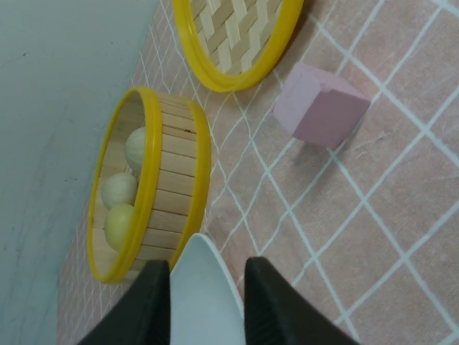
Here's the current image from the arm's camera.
Query: How wide does the pink cube measure?
Result: Looks like 4.7 cm.
Query: checking depth order, the steamer basket at x=174, y=176 or the pink cube nearer the camera?
Result: It looks like the pink cube is nearer.
Query: how far apart the steamer basket at x=174, y=176 and the pink cube at x=321, y=105
Result: roughly 19.3 cm
